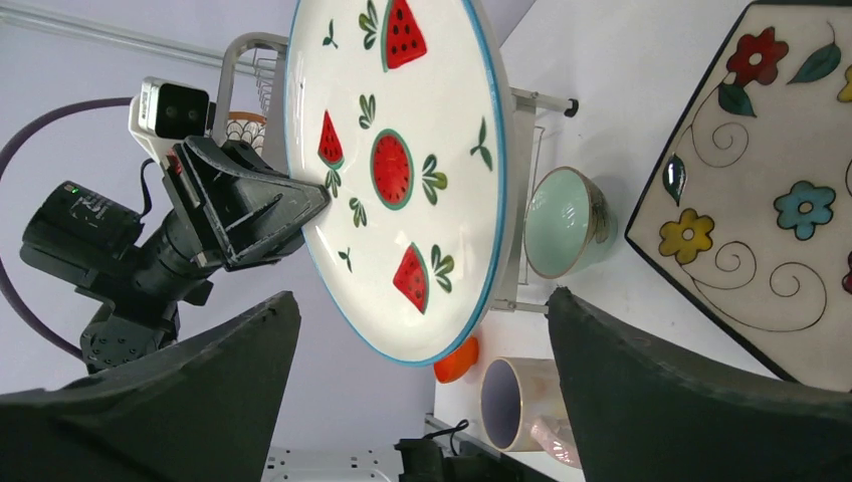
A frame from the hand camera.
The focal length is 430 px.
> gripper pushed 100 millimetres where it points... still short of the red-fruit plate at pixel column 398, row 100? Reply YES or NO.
NO
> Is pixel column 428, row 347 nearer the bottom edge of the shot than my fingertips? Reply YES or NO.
YES
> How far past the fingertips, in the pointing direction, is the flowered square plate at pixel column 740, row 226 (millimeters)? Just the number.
130
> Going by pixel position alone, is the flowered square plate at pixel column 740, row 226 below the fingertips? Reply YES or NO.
NO
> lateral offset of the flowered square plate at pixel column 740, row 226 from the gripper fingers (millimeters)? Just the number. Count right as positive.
+232
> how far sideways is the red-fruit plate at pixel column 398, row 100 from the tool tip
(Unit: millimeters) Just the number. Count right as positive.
-11
